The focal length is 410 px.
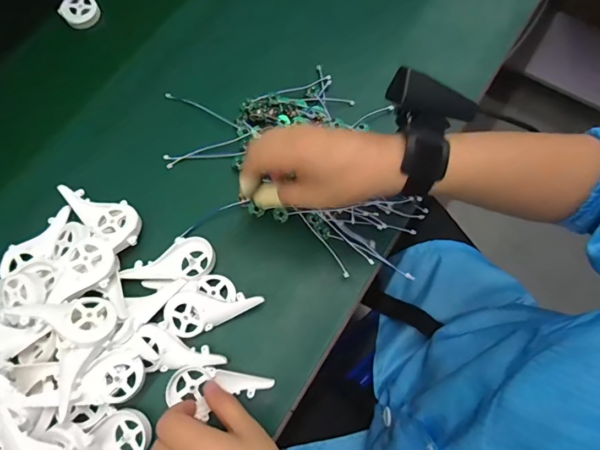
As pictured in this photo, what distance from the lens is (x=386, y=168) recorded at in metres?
0.325

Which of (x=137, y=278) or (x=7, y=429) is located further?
(x=137, y=278)

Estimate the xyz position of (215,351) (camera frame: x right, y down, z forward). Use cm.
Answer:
(-8.1, 12.2, 39.9)

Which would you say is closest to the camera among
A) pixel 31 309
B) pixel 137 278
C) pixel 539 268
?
pixel 31 309

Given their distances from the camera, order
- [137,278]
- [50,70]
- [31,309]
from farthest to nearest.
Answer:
[50,70], [137,278], [31,309]

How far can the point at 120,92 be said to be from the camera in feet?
1.773

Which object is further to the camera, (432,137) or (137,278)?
(137,278)

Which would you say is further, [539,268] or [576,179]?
[539,268]

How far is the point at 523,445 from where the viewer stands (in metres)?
0.264

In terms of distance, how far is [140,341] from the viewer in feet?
1.263

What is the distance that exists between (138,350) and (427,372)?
0.982 feet

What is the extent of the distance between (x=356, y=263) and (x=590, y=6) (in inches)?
55.47

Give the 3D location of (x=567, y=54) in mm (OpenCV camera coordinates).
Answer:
(898, -571, 1388)

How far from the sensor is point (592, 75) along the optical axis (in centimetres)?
133.6

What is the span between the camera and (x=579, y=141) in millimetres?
338

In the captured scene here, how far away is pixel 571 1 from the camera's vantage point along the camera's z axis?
1368mm

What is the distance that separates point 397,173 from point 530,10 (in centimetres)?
38.0

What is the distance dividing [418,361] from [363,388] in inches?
6.52

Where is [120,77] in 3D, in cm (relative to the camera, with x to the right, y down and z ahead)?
(-23.7, -19.6, 54.8)

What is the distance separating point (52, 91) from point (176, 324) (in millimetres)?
355

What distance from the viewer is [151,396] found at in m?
0.387

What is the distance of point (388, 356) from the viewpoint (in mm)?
582

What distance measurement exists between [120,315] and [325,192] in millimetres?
222
